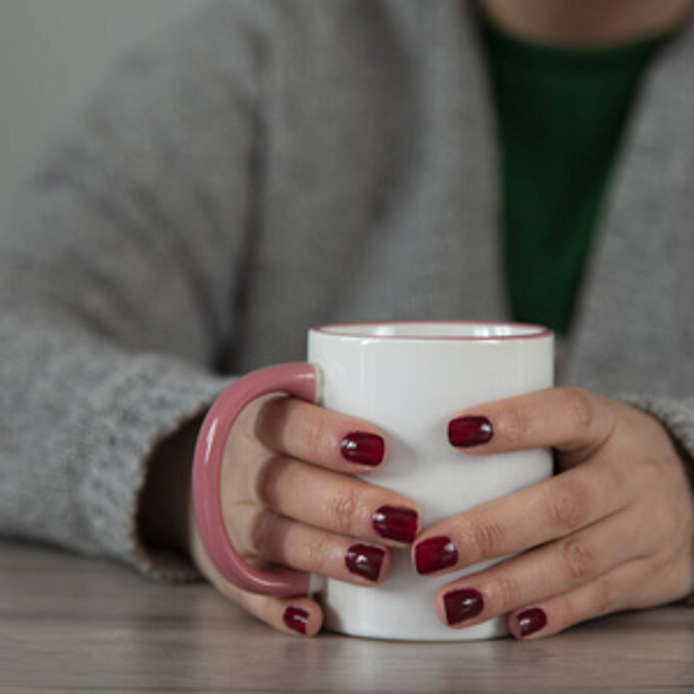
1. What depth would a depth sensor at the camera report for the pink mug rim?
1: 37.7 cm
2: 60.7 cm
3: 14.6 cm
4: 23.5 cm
2
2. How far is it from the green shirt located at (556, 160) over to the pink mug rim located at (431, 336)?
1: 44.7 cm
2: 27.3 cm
1
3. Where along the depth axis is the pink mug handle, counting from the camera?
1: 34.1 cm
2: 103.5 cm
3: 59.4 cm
3
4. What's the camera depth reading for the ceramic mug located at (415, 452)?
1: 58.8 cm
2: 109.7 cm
1
